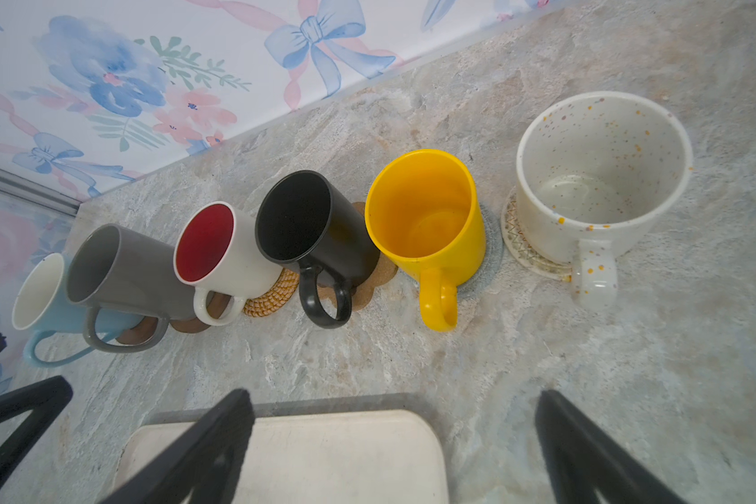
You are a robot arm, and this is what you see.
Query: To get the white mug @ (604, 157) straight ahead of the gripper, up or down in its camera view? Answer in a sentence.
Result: To point right at the white mug @ (604, 157), the image-frame shift for the gripper is up.
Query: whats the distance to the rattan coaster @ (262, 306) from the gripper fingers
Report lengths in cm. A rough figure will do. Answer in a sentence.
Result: The rattan coaster @ (262, 306) is located 31 centimetres from the end effector's fingertips.
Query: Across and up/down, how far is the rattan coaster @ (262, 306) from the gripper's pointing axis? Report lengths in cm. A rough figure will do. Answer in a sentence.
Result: Aligning the claw with the rattan coaster @ (262, 306) in the tool frame takes 15 centimetres to the left and 15 centimetres down.
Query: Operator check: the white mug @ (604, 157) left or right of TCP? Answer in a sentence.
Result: Relative to my fingers, the white mug @ (604, 157) is on my right.
